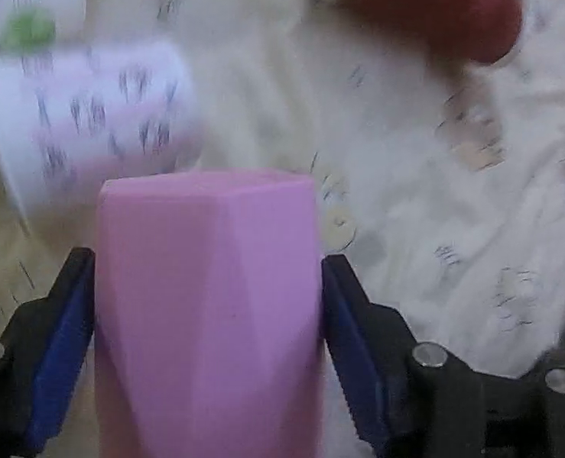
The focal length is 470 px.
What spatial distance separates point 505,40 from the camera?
0.840ft

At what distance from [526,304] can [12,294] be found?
0.308m

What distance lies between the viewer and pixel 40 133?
5.10 inches

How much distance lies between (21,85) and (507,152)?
0.980 feet

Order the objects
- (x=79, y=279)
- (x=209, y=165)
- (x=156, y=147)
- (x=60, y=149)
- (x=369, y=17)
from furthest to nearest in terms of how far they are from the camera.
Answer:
1. (x=369, y=17)
2. (x=209, y=165)
3. (x=156, y=147)
4. (x=60, y=149)
5. (x=79, y=279)

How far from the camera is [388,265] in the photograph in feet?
0.843

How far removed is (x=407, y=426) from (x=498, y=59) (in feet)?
0.870

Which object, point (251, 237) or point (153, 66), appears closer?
point (251, 237)

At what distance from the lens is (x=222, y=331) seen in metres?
0.095

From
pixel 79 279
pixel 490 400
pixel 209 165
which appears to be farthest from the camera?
pixel 209 165

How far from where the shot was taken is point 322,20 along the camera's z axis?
0.816 feet

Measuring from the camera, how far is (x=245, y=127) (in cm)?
22.8

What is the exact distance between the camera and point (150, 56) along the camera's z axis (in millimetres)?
152

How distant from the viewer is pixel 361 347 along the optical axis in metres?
0.093

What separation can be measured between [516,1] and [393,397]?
0.898 feet

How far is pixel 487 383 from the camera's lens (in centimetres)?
8.7

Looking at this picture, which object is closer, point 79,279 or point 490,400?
point 490,400

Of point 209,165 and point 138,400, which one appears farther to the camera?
point 209,165

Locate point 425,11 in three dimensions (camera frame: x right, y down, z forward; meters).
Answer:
(0.084, -0.116, 0.235)

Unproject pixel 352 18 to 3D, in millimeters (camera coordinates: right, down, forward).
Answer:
(45, -122, 258)

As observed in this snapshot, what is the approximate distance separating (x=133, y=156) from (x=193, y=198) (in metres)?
0.068

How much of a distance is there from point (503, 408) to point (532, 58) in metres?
0.337

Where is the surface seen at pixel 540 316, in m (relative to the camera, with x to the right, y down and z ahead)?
(0.187, 0.070, 0.302)
